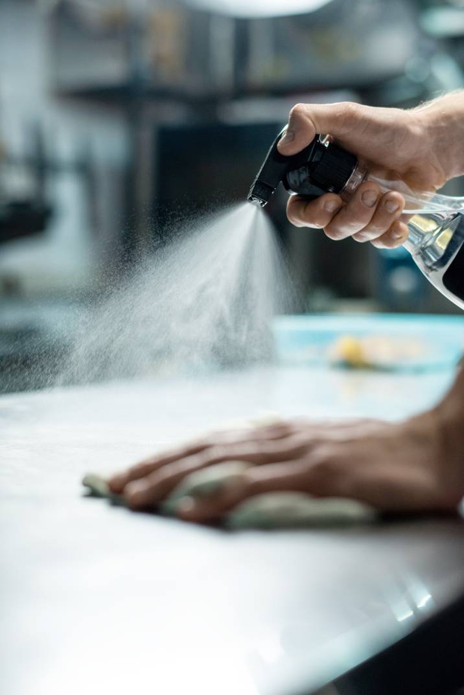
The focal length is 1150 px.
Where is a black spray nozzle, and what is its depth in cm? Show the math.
Pixel: (303, 171)
Opposite edges: (253, 182), (356, 159)
Apparent span = √((356 − 253)² + (182 − 159)²) = 106 px
Physical span ≈ 7.0 cm
Distance from the camera = focal length × physical span ÷ apparent span = 1150 × 7.0 ÷ 106 = 75.9 cm
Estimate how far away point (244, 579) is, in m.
0.554
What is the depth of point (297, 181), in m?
0.766
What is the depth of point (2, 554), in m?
0.585
